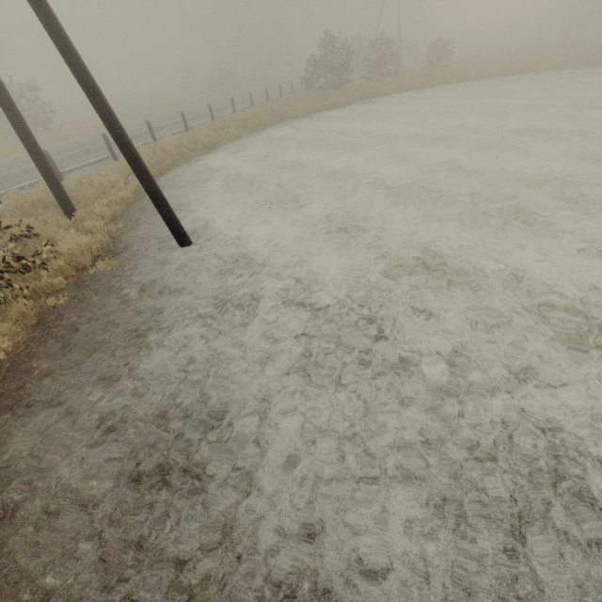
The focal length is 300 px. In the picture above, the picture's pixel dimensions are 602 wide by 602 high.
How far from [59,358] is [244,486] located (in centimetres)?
331

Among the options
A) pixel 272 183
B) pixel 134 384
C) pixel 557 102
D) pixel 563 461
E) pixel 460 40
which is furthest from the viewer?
pixel 460 40

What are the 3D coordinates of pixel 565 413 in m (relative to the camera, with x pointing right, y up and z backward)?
(2.65, -1.12, -3.01)

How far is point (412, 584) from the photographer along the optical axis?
215 centimetres

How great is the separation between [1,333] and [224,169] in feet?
27.8

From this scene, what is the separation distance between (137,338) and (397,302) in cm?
388

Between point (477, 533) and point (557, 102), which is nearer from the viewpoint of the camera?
point (477, 533)

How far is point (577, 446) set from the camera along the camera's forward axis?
9.07ft

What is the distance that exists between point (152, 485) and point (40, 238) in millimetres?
6635

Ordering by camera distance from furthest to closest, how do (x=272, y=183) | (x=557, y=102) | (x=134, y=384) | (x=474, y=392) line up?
(x=557, y=102), (x=272, y=183), (x=134, y=384), (x=474, y=392)

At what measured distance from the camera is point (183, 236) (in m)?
6.31

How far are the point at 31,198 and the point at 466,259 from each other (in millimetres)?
11531

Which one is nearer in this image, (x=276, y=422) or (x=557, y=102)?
(x=276, y=422)

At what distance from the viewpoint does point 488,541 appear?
230 centimetres

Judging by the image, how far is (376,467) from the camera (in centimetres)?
277

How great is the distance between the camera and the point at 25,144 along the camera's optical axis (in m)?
6.55

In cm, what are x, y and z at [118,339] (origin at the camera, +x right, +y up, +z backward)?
(-267, -56, -441)

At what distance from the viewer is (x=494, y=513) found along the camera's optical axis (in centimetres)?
243

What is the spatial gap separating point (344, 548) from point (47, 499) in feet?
8.94

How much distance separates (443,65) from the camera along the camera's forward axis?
28.9 m

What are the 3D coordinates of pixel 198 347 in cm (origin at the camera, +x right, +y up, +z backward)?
(-142, -64, -416)

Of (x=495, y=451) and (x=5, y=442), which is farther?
(x=5, y=442)
